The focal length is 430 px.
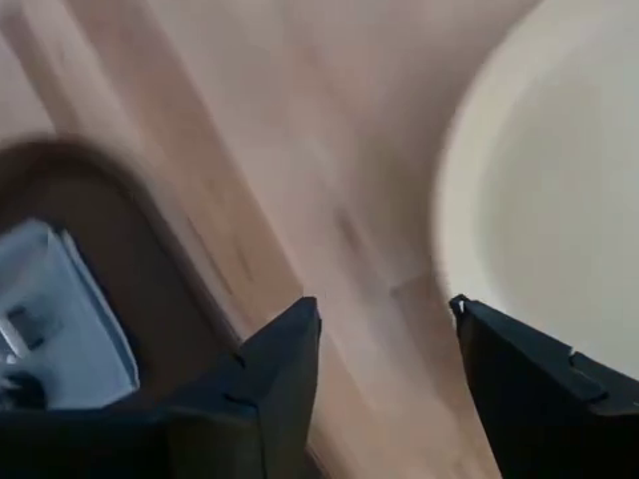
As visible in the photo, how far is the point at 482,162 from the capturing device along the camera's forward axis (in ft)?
0.79

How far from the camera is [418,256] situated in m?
0.25

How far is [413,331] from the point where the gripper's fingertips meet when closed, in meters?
0.16

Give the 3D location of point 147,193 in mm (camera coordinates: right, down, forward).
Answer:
(-99, -27, 258)

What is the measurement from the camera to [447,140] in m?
0.23

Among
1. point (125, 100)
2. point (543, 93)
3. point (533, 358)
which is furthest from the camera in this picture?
point (125, 100)

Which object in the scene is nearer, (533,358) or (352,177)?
(533,358)

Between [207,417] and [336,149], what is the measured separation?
21.9 centimetres

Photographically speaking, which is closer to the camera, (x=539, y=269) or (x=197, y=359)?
(x=539, y=269)

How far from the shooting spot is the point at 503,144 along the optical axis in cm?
23.8

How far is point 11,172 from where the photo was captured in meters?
0.27

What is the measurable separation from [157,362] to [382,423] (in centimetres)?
14.7

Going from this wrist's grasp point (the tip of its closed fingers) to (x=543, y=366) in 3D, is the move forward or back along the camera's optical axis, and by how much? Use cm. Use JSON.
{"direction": "back", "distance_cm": 4.2}

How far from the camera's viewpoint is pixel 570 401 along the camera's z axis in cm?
5.8

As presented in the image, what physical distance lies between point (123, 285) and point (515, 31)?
265 millimetres

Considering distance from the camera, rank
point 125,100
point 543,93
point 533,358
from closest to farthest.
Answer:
1. point 533,358
2. point 543,93
3. point 125,100

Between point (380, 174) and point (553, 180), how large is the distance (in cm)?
9.9

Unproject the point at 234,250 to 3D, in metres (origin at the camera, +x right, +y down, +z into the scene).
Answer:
(-0.051, 0.007, 0.268)

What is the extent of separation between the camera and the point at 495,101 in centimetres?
23.3

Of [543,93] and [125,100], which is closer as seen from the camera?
[543,93]

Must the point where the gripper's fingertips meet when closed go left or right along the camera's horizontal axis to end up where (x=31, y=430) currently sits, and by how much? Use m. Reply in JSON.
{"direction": "left", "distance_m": 0.043}

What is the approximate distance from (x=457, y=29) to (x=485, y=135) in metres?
0.06

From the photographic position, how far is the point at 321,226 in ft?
0.85

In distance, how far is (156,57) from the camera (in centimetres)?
25.8

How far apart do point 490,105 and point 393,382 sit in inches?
6.84

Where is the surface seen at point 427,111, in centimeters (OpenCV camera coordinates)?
(6.2, -7.3, 24.1)

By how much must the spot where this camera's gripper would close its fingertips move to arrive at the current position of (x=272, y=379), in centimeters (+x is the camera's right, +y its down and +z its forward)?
(-2.6, 0.3, -4.1)
